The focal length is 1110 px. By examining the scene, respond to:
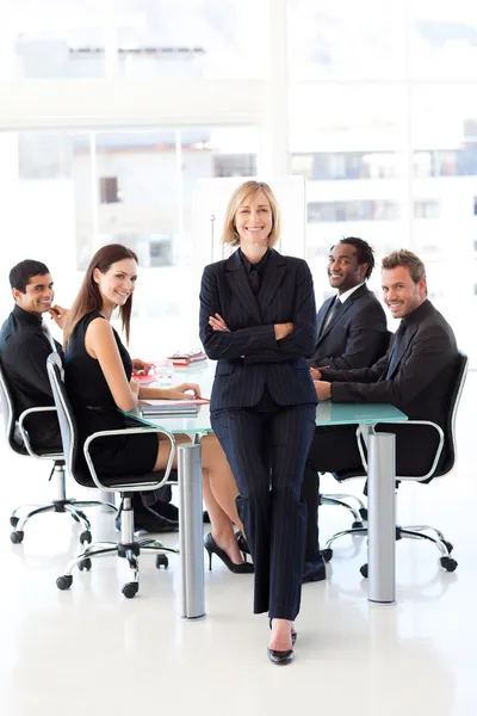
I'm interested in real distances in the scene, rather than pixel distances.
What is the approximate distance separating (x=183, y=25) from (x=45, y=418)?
5.69 m

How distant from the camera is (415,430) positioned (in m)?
4.64

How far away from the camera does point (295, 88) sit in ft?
32.9

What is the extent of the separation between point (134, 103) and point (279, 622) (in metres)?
6.73

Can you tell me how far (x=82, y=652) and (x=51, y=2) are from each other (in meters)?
7.15

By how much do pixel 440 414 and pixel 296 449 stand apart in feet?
3.24

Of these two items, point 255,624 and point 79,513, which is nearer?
point 255,624

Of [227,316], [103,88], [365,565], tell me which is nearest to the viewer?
[227,316]

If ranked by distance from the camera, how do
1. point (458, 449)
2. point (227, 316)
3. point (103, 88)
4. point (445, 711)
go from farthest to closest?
point (103, 88), point (458, 449), point (227, 316), point (445, 711)

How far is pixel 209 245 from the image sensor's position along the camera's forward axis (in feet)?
29.1

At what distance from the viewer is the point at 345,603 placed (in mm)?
4434

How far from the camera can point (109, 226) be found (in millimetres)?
10008

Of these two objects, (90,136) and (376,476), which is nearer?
(376,476)

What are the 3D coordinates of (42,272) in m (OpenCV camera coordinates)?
(-0.96, -0.42, 5.44)

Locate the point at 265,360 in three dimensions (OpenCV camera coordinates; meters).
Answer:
(0.10, 0.01, 3.98)

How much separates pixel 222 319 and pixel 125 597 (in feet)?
4.23

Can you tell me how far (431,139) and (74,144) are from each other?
3.26m

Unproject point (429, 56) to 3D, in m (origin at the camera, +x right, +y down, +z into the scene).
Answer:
(1.74, -2.73, 10.12)

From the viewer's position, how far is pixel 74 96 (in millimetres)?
9586

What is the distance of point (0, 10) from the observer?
31.7 ft

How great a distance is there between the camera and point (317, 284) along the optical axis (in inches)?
412

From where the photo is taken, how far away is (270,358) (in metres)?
3.97

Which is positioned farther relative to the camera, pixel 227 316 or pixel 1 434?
pixel 1 434
